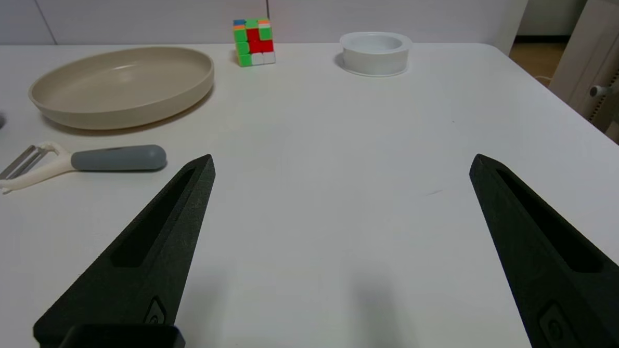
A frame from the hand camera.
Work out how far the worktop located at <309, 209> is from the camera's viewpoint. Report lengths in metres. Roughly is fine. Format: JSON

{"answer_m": 0.27}

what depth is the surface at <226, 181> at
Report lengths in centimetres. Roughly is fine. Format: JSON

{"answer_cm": 30}

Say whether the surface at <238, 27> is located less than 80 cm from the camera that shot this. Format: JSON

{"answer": true}

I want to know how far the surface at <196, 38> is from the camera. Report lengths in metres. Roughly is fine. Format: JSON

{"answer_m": 0.62}

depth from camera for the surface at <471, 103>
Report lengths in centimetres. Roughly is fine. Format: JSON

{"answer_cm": 42}

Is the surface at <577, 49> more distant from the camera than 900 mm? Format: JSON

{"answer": true}

